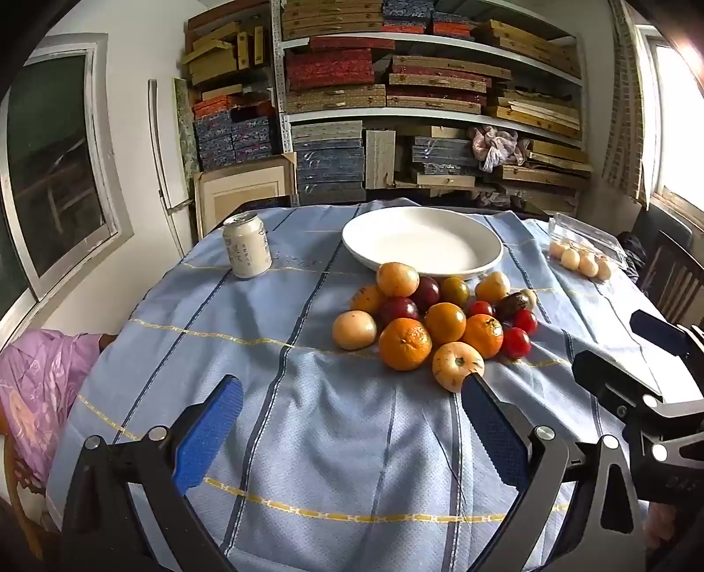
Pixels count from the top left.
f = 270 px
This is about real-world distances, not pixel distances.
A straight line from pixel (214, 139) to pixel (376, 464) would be 71.6 in long.
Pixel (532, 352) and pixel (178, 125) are 72.8 in apart.
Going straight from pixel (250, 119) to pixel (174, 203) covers 26.0 in.
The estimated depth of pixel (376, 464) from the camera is 6.8 in.
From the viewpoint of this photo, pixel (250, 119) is 49.3 in away.
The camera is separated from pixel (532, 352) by 9.5 in.
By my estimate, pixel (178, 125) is 43.3 in from the camera.
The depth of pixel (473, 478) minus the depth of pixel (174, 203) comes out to -43.5 in.
